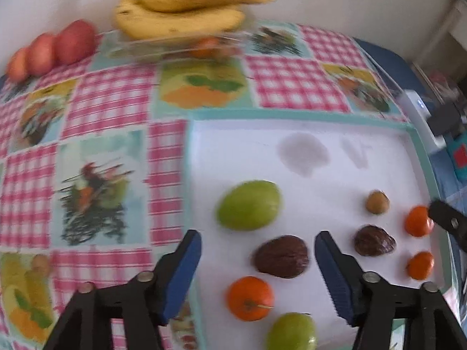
(1) For the log: distance between the green fruit at (291,341) and the small brown fruit at (376,202)? Roughly is fine. Reply in plain English.
Solution: The segment joining the green fruit at (291,341) and the small brown fruit at (376,202) has a length of 15 cm.
(2) 10 cm wide hole, the big green mango at (249,204) pass or not
Return a boolean.
Solution: True
(3) The dark wrinkled passion fruit at (281,261) and the small brown fruit at (376,202): which one is nearer to the camera? Reply in plain English.
Solution: In the comparison between the dark wrinkled passion fruit at (281,261) and the small brown fruit at (376,202), the closer to the camera is the dark wrinkled passion fruit.
(4) In three-dimensional space, how far apart are the big green mango at (249,204) and the dark wrinkled passion fruit at (281,261)? Roughly is fine. Reply in plain English.
Solution: Straight-line distance, the big green mango at (249,204) to the dark wrinkled passion fruit at (281,261): 5 cm.
(5) Along the viewing direction, how far away is the green fruit at (291,341)? Roughly is fine. Reply in plain English.
Solution: The range from the camera to the green fruit at (291,341) is 12 cm.
